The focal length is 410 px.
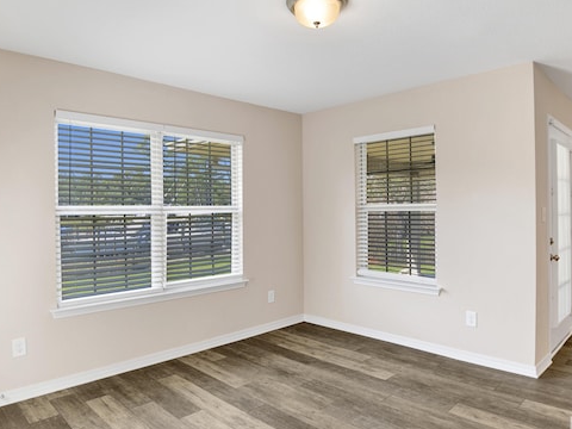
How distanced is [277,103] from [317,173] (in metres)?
0.96

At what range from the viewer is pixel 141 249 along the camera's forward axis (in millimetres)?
3574

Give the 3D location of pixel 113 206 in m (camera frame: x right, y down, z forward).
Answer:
(-1.43, -0.06, 3.35)

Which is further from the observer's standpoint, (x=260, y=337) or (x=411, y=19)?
(x=260, y=337)

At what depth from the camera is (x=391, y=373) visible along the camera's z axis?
343 cm

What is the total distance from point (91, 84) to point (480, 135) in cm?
330

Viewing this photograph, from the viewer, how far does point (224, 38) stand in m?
2.77

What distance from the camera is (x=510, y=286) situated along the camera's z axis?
3469mm

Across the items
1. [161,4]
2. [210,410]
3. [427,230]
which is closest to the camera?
[161,4]

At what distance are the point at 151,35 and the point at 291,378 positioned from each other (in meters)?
2.76

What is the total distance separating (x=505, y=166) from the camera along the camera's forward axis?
138 inches

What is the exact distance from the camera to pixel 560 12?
2.49 metres

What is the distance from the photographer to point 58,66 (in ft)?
10.1

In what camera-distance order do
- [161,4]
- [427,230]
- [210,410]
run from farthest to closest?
[427,230] → [210,410] → [161,4]

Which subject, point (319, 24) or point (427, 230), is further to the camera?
point (427, 230)

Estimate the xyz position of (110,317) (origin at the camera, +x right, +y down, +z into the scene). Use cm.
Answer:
(-145, 85, 334)

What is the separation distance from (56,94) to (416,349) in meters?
3.84

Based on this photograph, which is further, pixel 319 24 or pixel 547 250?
pixel 547 250

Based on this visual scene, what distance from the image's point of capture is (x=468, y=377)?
3359mm

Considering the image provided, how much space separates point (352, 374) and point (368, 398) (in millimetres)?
435

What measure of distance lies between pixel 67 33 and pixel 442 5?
2330 mm

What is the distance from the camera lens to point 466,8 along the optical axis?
7.94 ft

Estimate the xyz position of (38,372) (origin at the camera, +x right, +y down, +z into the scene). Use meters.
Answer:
(-1.82, 1.16, 2.96)
